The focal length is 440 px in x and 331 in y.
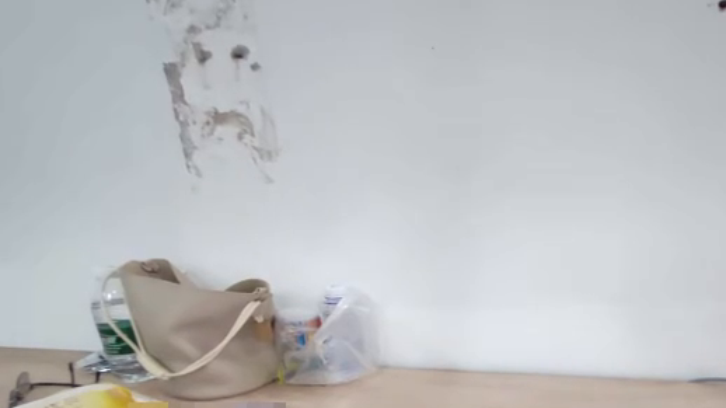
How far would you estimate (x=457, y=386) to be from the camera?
1.790 feet

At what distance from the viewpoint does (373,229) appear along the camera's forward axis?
0.92m

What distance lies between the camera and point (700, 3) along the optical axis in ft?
3.78

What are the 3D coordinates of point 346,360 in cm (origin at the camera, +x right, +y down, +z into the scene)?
(-2.7, 27.0, 55.4)

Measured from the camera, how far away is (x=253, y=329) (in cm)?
66.5

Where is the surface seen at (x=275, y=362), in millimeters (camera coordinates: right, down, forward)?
(-128, 295, 611)

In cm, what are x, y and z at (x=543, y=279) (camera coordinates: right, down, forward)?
(35.0, 18.5, 81.0)

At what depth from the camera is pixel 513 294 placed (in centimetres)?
80.1

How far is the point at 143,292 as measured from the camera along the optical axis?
0.58 meters

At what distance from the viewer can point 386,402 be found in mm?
508

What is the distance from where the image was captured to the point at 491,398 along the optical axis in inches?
19.35

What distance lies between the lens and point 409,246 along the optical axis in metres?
0.89
